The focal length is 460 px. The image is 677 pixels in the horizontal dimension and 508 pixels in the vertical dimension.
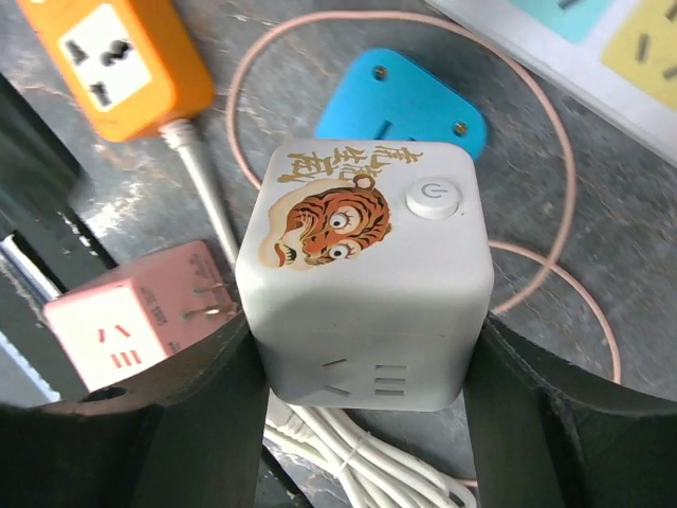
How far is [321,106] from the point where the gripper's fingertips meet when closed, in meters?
0.108

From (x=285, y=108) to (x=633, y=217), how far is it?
16.5 cm

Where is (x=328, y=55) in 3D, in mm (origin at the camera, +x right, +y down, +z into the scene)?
(-4, -88, 204)

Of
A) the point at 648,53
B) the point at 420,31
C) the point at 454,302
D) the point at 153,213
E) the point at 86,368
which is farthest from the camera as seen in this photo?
the point at 153,213

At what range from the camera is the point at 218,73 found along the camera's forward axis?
0.223m

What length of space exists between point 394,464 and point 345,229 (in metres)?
0.197

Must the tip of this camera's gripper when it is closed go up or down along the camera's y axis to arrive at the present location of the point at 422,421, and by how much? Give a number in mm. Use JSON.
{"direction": "down", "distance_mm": 79}

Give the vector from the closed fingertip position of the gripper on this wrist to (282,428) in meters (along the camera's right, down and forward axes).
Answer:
(-0.040, 0.079, 0.105)

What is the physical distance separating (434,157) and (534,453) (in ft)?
0.252

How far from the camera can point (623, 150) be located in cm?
18.1

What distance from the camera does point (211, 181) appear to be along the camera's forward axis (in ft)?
0.786

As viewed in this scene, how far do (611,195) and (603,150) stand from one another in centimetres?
2.0

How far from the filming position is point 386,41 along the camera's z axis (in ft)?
0.638

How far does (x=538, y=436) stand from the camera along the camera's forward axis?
70 mm

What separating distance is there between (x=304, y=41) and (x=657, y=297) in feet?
0.648

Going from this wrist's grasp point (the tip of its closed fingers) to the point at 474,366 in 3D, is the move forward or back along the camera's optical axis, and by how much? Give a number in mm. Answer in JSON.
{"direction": "back", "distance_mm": 37}

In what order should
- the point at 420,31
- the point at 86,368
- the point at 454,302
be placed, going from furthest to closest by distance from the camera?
the point at 86,368
the point at 420,31
the point at 454,302

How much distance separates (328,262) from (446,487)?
212 mm

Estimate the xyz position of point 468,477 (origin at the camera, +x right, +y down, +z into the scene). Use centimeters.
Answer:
(7.7, 13.2, 26.4)

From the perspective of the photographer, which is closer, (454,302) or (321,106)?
(454,302)

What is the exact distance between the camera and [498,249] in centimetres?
21.1

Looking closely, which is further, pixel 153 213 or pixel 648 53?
pixel 153 213

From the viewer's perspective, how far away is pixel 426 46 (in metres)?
0.190

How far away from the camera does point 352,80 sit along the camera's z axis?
0.189 m

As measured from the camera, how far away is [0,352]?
345 mm

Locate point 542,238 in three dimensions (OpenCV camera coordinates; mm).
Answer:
(94, -7, 203)

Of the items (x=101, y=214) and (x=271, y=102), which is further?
(x=101, y=214)
